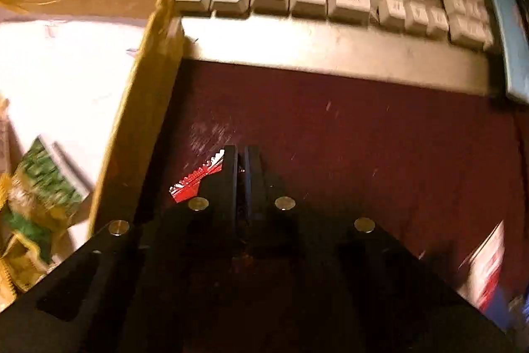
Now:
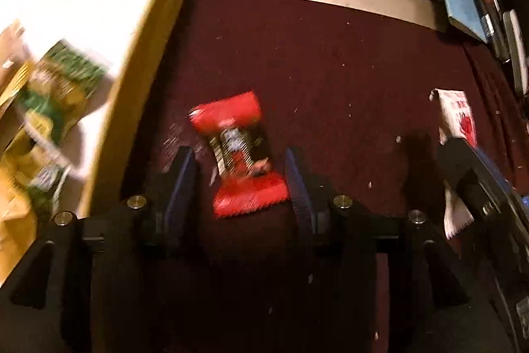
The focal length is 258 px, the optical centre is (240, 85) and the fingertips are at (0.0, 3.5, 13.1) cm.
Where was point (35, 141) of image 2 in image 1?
[28, 249]
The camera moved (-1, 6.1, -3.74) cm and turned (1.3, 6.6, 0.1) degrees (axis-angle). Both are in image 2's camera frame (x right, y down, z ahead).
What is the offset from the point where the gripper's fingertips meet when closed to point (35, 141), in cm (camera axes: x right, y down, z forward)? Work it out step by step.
Match in image 1: (28, 249)
Lens distortion: too large to triangulate
Estimated depth ~ 11.1 cm
Right of the camera ~ -11.8 cm
Down from the camera ~ 3.2 cm
Offset = (right, down, depth) - fingertips = (-11.8, 3.2, 11.1) - (0.0, 3.5, 13.1) = (-11.8, -0.3, -2.0) cm
Between the fingers? no
